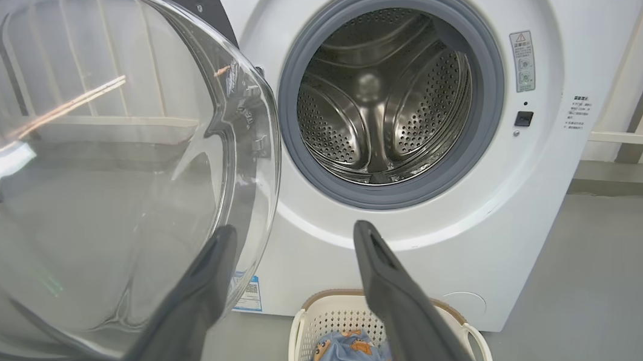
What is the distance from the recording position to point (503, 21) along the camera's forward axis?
393mm

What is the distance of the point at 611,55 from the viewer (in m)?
0.39

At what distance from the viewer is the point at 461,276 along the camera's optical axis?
1.853 ft

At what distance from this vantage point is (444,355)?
6.5cm

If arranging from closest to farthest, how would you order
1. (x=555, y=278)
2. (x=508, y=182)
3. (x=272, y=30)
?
1. (x=272, y=30)
2. (x=508, y=182)
3. (x=555, y=278)

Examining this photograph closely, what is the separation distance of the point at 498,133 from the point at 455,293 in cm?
31.1

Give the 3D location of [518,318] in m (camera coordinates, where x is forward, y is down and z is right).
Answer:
(0.692, 0.314, 0.444)

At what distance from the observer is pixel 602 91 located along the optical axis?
409 mm

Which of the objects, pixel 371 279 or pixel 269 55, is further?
pixel 269 55

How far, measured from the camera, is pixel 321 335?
56.8cm

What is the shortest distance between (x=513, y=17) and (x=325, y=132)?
0.48 meters

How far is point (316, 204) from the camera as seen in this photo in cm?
53.1

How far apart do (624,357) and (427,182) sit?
576 mm

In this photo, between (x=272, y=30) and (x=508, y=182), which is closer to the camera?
(x=272, y=30)

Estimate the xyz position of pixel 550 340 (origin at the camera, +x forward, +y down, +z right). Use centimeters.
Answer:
(64.2, 33.9, 48.1)

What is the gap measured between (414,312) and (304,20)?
1.348ft

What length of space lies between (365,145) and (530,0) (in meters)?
0.47

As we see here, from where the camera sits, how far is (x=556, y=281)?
0.81 meters

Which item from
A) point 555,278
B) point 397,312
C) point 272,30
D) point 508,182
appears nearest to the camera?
point 397,312

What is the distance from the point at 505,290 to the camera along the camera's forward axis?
573 millimetres

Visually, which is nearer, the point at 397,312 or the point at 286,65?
the point at 397,312

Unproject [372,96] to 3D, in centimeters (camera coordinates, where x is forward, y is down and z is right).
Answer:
(75.7, -21.0, 12.5)

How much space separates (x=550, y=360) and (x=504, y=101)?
53.0 cm
